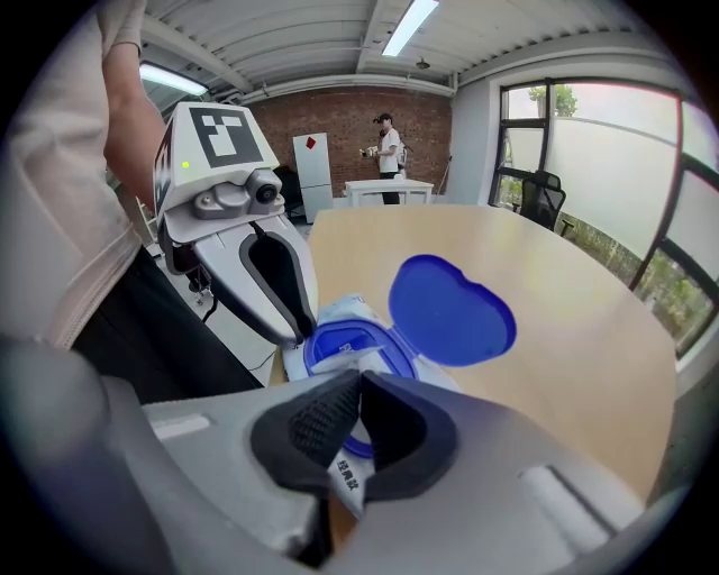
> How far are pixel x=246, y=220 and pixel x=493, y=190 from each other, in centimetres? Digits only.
395.4
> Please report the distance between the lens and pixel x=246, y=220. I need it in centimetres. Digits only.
11.6
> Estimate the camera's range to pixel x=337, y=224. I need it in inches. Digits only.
21.3
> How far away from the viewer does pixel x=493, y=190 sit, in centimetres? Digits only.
248.0
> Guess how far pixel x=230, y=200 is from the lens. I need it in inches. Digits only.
3.8
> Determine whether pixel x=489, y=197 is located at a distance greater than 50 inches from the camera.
Yep
